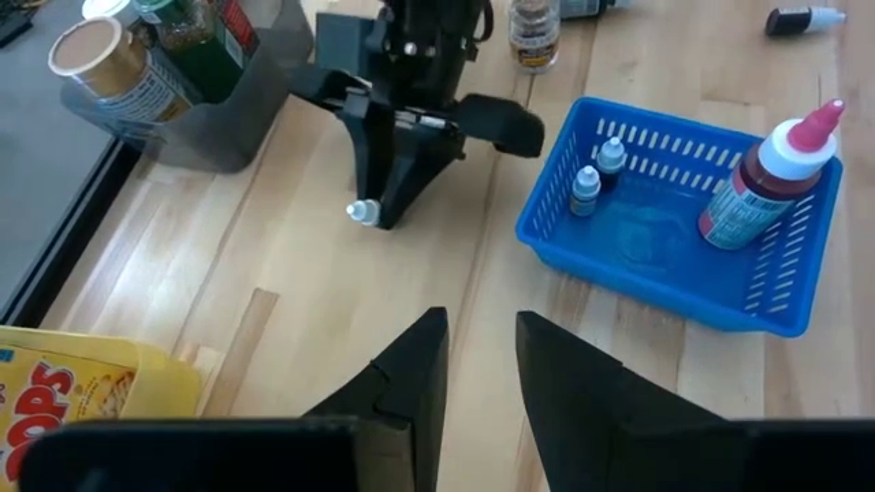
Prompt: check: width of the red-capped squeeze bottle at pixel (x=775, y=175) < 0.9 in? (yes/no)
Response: no

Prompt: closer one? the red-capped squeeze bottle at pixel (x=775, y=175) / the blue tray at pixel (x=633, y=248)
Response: the red-capped squeeze bottle

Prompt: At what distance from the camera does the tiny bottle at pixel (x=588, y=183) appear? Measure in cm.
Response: 28.4 cm

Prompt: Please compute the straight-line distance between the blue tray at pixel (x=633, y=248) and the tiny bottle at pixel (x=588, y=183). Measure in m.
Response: 0.059 m

